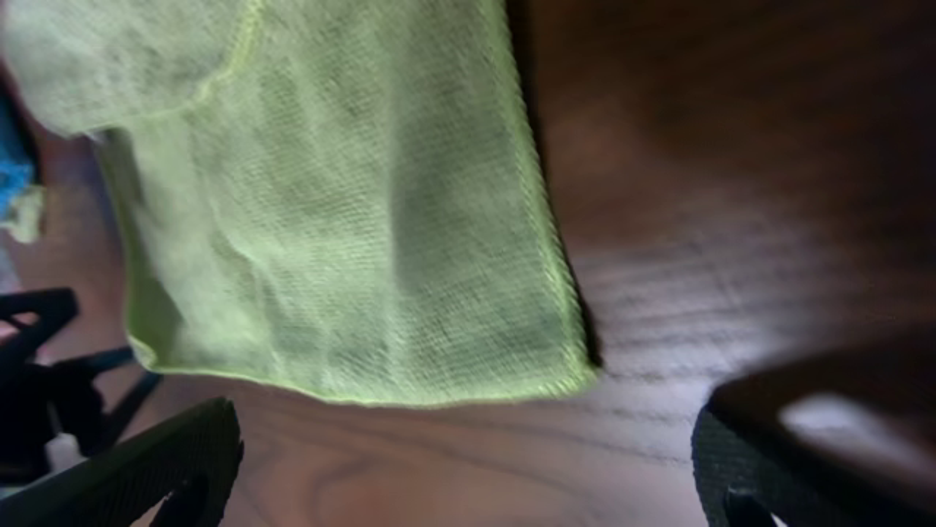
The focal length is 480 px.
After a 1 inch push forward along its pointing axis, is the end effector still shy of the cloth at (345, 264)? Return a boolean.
true
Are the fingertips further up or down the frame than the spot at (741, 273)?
down
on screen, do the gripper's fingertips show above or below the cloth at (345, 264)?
below
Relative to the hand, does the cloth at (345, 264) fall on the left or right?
left
